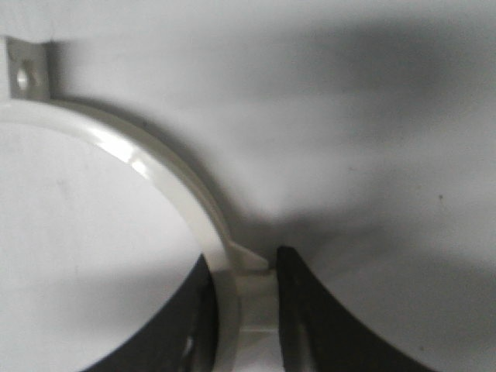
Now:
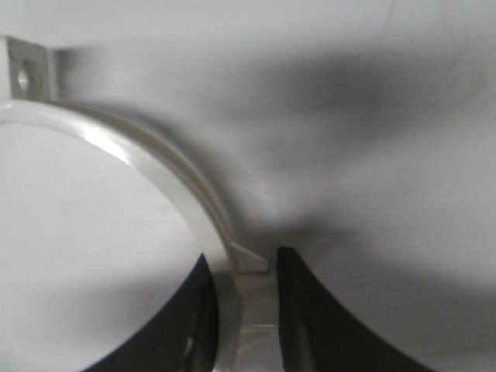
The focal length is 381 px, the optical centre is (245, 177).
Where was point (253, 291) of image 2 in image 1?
moved
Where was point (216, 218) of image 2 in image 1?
moved
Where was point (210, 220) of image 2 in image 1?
moved
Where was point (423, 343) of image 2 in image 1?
out of view
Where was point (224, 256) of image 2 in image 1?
moved
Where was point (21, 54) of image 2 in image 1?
moved
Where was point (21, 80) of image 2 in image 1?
moved
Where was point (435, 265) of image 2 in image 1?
out of view
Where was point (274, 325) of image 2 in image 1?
on the gripper
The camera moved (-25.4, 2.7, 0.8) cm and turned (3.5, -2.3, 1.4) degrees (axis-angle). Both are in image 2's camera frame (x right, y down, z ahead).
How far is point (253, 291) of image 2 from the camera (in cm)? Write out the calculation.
Match in image 1: it moved, so can't triangulate
Depth by eye ≈ 11.5 cm
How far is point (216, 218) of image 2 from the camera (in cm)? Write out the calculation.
Match in image 1: it moved, so can't triangulate
Depth by eye ≈ 11.4 cm
